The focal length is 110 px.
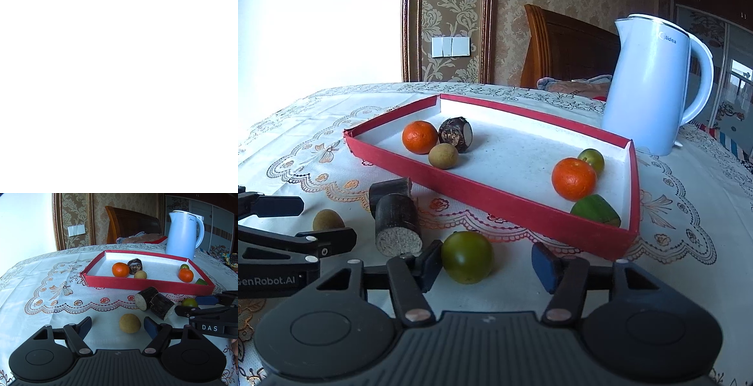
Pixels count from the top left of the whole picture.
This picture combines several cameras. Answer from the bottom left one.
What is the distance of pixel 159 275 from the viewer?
292mm

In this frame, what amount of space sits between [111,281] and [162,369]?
197 millimetres

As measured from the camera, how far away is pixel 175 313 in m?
0.181

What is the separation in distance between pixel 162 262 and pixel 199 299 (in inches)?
8.74

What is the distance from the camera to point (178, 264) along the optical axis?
36.0 cm

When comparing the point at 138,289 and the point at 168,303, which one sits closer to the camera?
the point at 168,303

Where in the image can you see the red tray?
(148, 284)

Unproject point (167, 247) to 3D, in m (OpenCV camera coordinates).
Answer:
(0.238, -0.212, 0.464)

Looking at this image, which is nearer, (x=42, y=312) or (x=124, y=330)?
(x=124, y=330)

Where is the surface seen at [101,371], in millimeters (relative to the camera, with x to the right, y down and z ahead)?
(-8, 39, 44)

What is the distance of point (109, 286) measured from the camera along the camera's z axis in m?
0.239

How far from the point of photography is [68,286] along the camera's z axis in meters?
0.255

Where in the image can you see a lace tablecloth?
(44, 284)

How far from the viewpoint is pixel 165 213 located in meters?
2.587

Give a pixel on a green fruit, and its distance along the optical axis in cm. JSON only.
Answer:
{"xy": [189, 302], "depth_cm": 16.6}

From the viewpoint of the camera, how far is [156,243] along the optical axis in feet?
4.107

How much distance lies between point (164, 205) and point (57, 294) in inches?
150.37

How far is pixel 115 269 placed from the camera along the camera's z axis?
262mm

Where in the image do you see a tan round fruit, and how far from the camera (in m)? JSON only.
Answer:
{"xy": [129, 323], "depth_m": 0.146}

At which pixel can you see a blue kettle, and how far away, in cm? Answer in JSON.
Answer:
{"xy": [183, 233], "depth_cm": 37.1}

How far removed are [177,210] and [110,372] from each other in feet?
1.823

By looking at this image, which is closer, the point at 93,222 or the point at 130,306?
the point at 130,306
